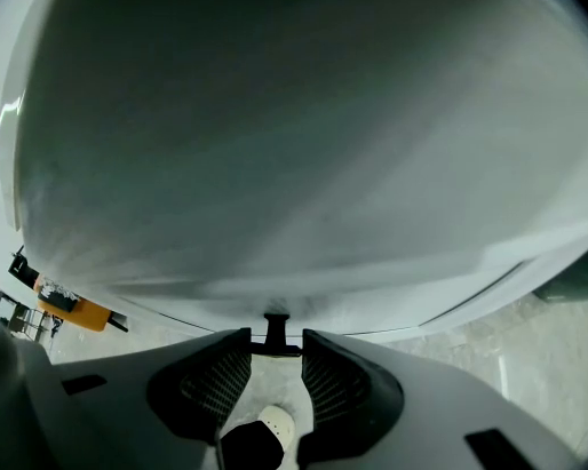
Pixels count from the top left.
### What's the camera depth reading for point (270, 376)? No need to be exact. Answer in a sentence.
It's about 43 cm away.

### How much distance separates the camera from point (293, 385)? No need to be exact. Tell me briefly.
Looks like 42 cm.

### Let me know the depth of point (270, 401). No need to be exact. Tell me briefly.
Somewhere near 40 cm.

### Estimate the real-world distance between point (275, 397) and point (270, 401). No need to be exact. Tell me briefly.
Best guess: 2 cm.

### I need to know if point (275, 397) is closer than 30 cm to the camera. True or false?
false

